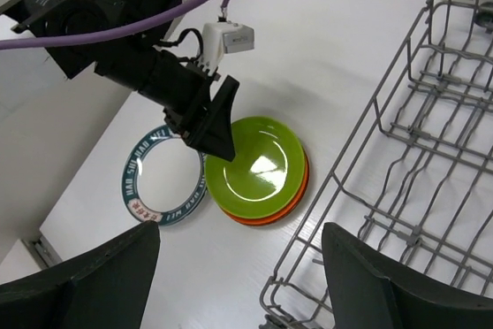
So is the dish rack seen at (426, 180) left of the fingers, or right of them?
Right.
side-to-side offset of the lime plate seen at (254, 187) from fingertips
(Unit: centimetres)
Right: 0.6 cm.
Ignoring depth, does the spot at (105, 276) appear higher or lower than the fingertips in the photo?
Lower.
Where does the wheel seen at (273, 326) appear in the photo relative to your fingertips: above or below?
Below.
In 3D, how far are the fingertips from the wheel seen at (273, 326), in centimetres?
26.6 cm.
